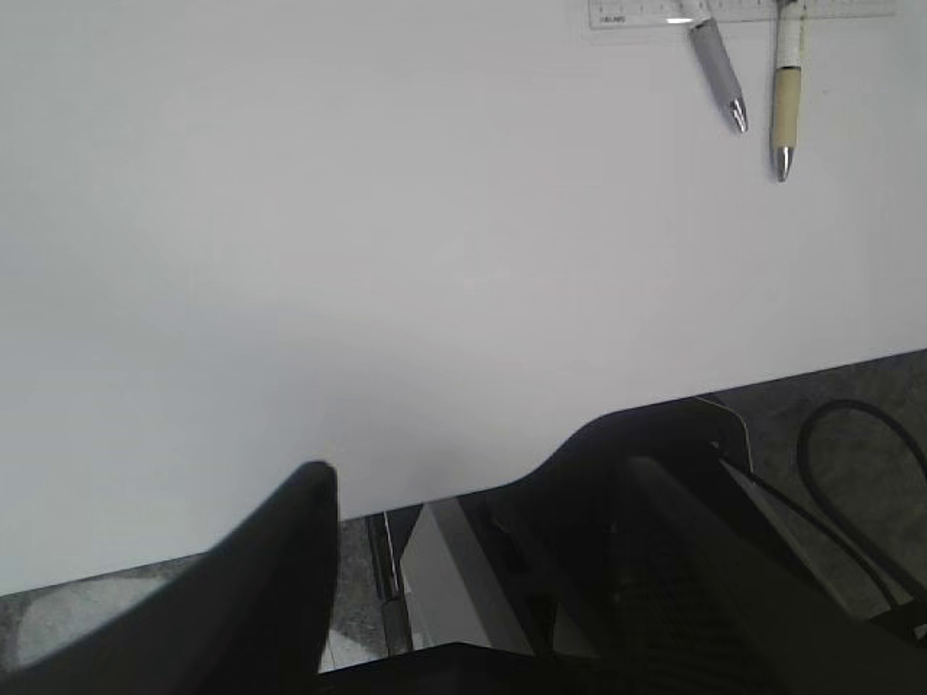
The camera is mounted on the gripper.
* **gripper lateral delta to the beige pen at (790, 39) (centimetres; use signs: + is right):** +15.5
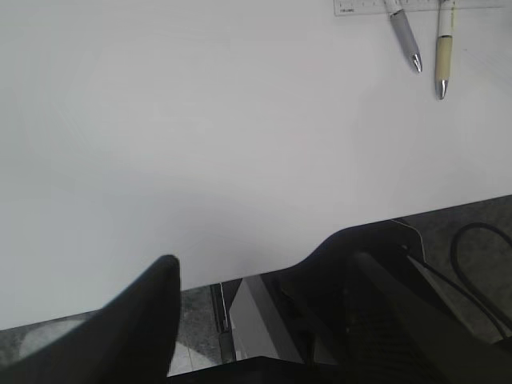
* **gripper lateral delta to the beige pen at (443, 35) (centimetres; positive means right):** +16.1
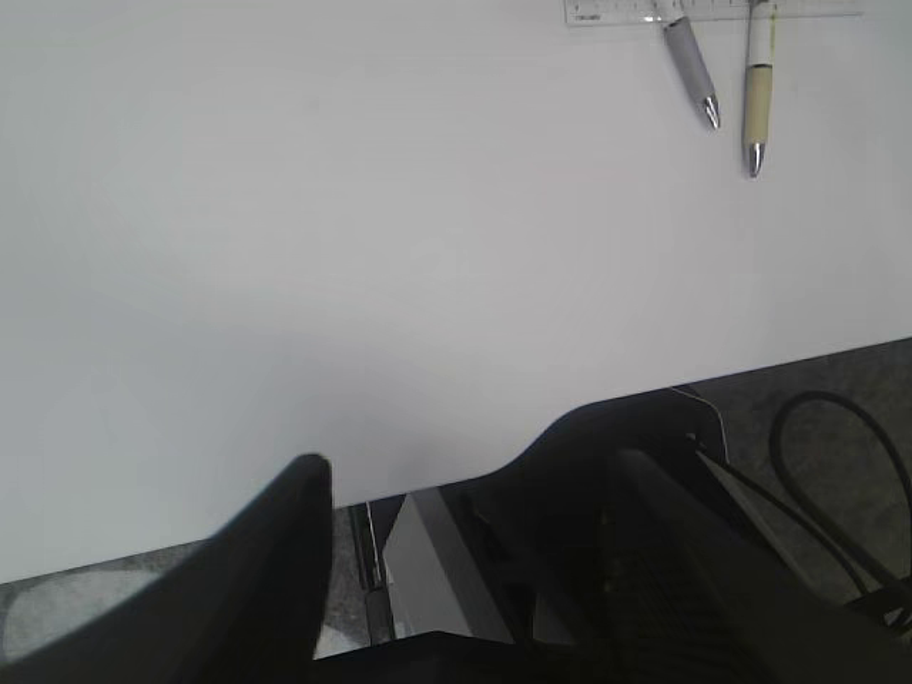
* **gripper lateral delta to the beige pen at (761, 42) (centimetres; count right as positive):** +14.8
